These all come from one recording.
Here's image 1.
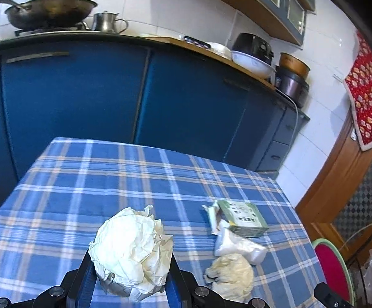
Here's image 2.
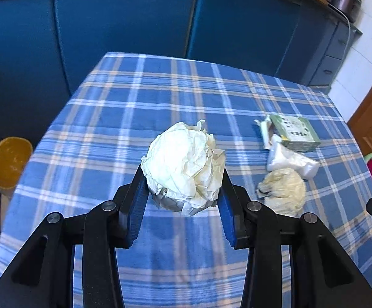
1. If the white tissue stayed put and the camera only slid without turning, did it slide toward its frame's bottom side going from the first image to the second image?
Yes.
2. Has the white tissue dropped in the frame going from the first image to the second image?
No.
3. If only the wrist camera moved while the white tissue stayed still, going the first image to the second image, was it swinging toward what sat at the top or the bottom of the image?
The bottom.
